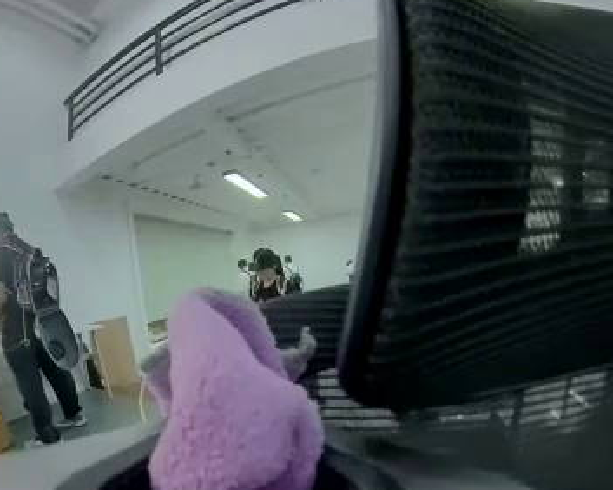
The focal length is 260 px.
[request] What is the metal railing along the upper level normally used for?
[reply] Keeping people from falling
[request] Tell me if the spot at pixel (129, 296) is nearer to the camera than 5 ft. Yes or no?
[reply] No
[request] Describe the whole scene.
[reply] A fuzzy purple cloth is in the foreground, with a large black mesh panel like a chair back on the right. Behind them is a white-walled room with ceiling lights and a railed upper level. One person stands at the left with gear on their back, and another person wearing dark gear is farther back.
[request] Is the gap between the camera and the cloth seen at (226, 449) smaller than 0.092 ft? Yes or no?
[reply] No
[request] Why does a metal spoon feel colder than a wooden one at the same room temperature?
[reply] Metal conducts heat away from your hand faster than wood does.
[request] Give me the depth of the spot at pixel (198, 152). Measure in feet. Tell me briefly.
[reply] Close to 8.8 ft.
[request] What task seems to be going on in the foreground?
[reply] A fuzzy purple cloth is being handled next to black mesh furniture.
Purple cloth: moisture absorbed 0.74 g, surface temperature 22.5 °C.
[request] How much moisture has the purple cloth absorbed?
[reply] 0.74 g
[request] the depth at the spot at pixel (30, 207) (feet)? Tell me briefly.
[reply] 5.5 ft or so.
